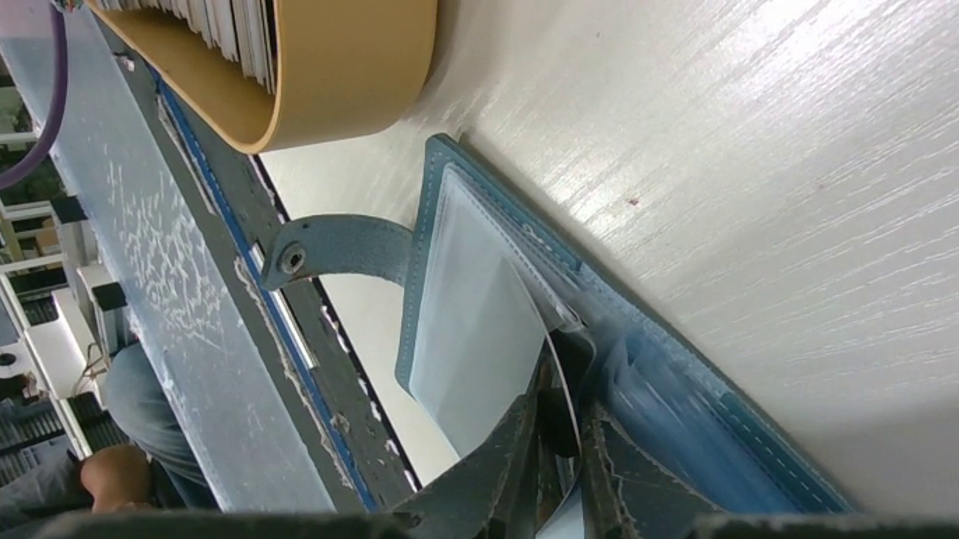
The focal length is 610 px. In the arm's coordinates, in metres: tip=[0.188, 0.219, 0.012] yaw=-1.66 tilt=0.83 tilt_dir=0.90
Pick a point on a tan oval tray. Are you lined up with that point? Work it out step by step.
Tan oval tray: at (352, 42)
Going straight down, the gripper lands at: (586, 389)
Gap right in the picture: about -0.044 m
Gap up in the picture: about 0.081 m
Picture right, in the arm's axes = (cos(yaw), sin(yaw)) = (cos(-1.66), sin(-1.66)) = (-0.089, -0.996)
Picture up, in the arm's axes = (-sin(yaw), cos(yaw)) = (0.996, -0.089)
Move = gap right * picture right + gap up * picture up = -0.044 * (-0.089, -0.996) + 0.081 * (0.996, -0.089) = (0.085, 0.037) m
New position = tip + move = (0.188, 0.219) + (0.085, 0.037) = (0.273, 0.256) m
Distance to move = sqrt(0.085^2 + 0.037^2) = 0.093 m
Lined up (within 0.02 m)? 0.093 >= 0.02, so no
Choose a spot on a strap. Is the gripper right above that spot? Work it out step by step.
Strap: at (327, 243)
Going straight down, the gripper lands at: (586, 389)
Gap right in the picture: about -0.089 m
Gap up in the picture: about 0.024 m
Picture right, in the arm's axes = (cos(yaw), sin(yaw)) = (cos(-1.66), sin(-1.66)) = (-0.089, -0.996)
Picture up, in the arm's axes = (-sin(yaw), cos(yaw)) = (0.996, -0.089)
Move = gap right * picture right + gap up * picture up = -0.089 * (-0.089, -0.996) + 0.024 * (0.996, -0.089) = (0.032, 0.087) m
New position = tip + move = (0.188, 0.219) + (0.032, 0.087) = (0.220, 0.306) m
Distance to move = sqrt(0.032^2 + 0.087^2) = 0.093 m
Lined up (within 0.02 m)? 0.093 >= 0.02, so no
